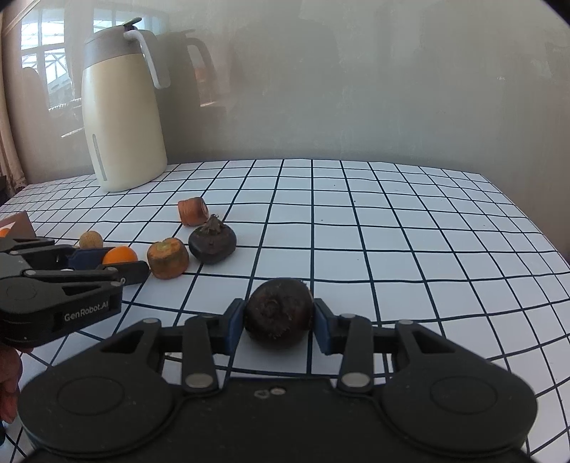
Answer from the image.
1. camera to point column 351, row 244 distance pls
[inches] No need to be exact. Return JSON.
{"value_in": 9}
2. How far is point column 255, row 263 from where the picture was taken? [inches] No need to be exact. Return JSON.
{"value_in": 9}
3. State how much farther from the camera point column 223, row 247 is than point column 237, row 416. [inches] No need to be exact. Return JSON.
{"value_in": 7}
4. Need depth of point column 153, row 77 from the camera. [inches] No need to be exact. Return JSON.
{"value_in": 11}
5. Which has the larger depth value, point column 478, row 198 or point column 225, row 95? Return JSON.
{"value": "point column 225, row 95"}
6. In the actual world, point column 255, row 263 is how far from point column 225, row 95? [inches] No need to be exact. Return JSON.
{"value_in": 13}
